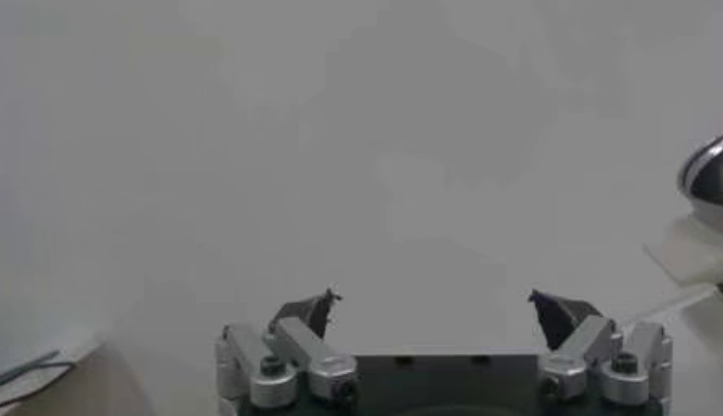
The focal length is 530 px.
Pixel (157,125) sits 67 centimetres from the camera.
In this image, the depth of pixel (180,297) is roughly 71 centimetres.
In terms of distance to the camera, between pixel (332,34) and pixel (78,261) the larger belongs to pixel (78,261).
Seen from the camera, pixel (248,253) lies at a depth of 69 centimetres.
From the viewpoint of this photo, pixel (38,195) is 70 centimetres away.
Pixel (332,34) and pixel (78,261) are 44 centimetres apart.
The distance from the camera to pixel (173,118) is 66 centimetres.
